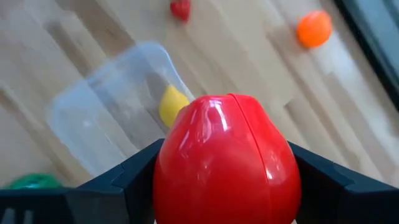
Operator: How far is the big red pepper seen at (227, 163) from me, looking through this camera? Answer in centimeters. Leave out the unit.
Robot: 6.6
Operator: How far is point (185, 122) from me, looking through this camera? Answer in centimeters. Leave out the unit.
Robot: 8.0
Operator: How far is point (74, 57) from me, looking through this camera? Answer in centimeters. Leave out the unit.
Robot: 27.3
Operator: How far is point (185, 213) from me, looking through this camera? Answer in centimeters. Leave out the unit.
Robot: 6.6
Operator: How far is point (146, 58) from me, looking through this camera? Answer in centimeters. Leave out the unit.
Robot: 29.1
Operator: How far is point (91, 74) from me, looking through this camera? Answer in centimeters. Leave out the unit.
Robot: 27.7
